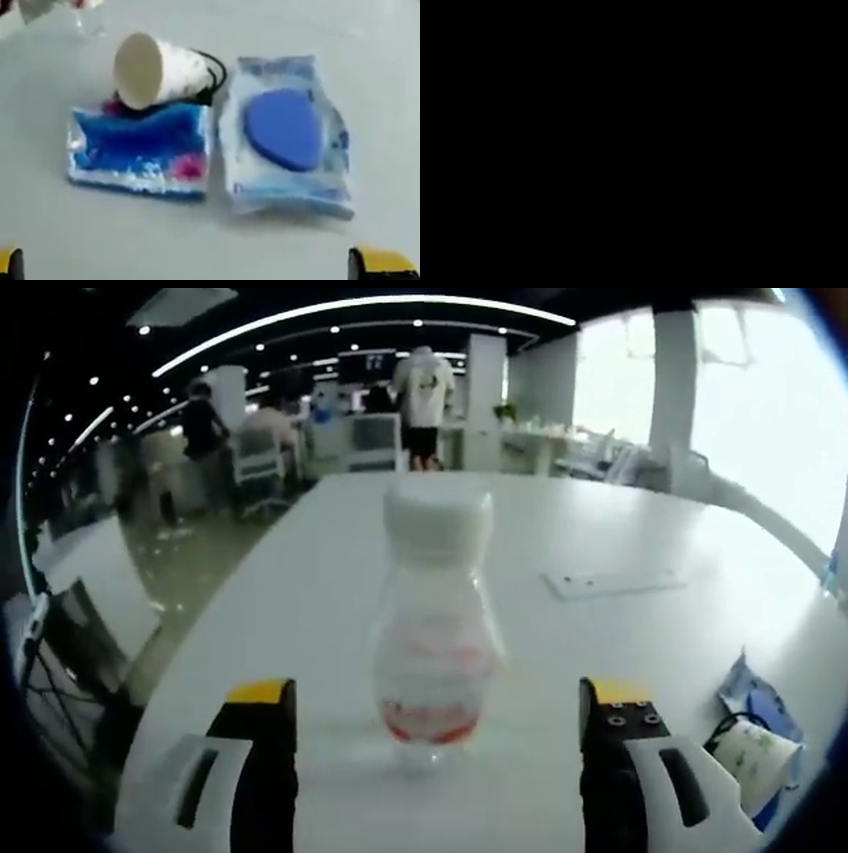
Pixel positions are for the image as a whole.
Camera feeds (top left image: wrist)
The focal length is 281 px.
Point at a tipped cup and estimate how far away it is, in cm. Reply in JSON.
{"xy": [156, 68], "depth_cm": 24.1}
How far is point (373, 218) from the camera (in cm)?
18.7
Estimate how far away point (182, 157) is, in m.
0.243
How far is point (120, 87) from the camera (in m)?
0.268
